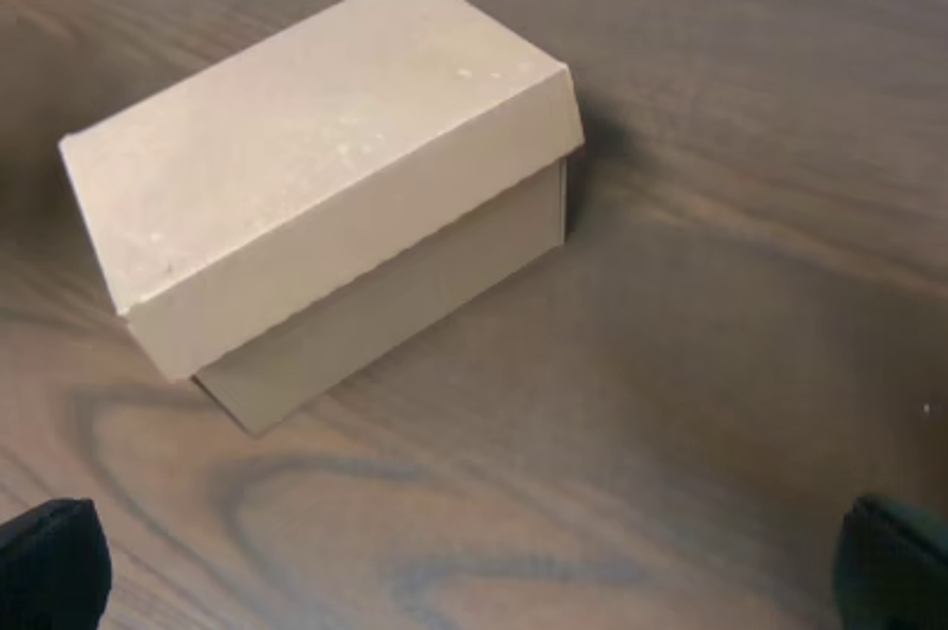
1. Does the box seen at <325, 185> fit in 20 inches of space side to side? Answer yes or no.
yes
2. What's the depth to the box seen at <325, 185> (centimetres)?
29.1
